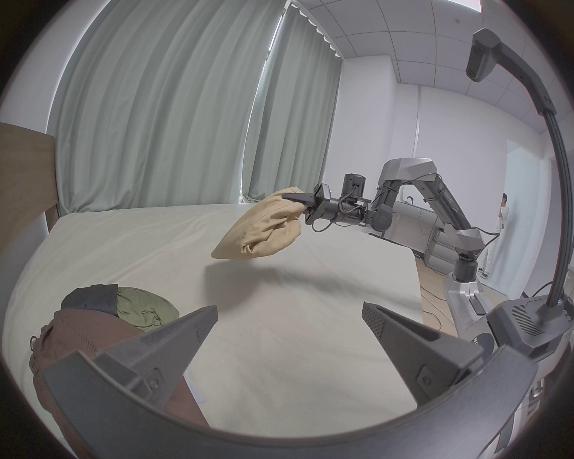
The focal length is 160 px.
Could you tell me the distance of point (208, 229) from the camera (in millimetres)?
703

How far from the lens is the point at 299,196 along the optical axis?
330mm

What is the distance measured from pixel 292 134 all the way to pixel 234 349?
1.880 meters

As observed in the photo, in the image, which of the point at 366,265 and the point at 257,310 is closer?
the point at 257,310

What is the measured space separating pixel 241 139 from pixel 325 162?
1.401 meters

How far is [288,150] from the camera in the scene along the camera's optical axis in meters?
1.647

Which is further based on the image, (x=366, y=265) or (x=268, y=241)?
(x=366, y=265)

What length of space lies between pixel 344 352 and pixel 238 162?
1435mm

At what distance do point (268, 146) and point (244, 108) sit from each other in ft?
1.378

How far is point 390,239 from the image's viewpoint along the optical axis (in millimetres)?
2395

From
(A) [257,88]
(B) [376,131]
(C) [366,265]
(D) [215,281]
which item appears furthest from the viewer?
(B) [376,131]

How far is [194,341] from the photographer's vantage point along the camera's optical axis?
66mm

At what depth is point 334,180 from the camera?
2189mm

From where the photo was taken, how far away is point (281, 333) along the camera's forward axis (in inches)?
11.21

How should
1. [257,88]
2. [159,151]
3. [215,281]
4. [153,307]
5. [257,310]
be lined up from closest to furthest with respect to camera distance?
1. [153,307]
2. [257,310]
3. [215,281]
4. [159,151]
5. [257,88]

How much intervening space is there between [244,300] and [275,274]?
146mm

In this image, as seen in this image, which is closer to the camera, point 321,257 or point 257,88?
point 321,257

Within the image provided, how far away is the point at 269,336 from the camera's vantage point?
27.3 centimetres

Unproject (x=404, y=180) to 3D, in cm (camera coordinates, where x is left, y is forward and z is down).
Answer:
(-29.3, 32.0, -12.2)

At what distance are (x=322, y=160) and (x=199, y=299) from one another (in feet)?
7.519

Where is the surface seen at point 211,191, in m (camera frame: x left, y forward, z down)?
(0.635, 1.215, -0.319)

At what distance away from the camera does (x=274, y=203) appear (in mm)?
307

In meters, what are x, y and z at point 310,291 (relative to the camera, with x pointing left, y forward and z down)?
(-0.069, 0.428, 0.180)
